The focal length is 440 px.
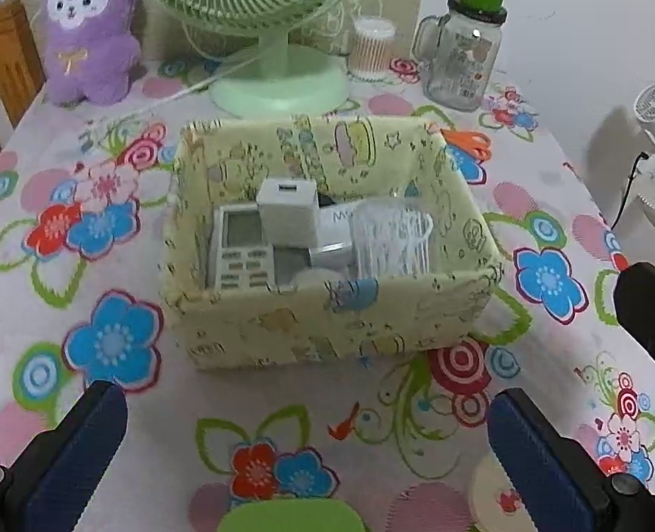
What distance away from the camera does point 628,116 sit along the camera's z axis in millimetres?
714

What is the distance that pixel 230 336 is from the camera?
0.813 feet

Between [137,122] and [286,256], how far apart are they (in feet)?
0.92

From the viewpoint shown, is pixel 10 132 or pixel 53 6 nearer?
pixel 53 6

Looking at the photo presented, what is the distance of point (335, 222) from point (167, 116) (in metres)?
0.27

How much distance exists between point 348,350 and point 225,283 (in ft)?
0.32

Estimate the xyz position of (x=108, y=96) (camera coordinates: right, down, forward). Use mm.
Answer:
(-272, -213, 467)

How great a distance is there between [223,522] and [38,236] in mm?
304

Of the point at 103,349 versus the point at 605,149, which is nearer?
the point at 103,349

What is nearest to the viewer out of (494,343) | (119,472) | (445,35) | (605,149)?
(119,472)

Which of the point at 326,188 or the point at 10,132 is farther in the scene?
the point at 10,132

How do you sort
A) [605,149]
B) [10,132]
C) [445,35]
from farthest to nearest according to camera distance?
[605,149], [10,132], [445,35]

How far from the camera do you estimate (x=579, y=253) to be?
1.284 feet

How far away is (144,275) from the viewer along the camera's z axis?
13.15 inches

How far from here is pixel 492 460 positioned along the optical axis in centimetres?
26.2

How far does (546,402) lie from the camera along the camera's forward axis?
296 mm

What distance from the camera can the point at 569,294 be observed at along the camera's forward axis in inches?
14.14

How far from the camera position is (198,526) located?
0.23 metres

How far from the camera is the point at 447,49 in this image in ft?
1.51

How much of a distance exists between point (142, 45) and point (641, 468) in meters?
0.76

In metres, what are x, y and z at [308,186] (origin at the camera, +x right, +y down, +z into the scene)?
(-0.013, -0.055, 0.298)

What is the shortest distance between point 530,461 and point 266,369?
0.23 meters

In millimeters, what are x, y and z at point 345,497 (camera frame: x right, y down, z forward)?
(13, 147, 250)
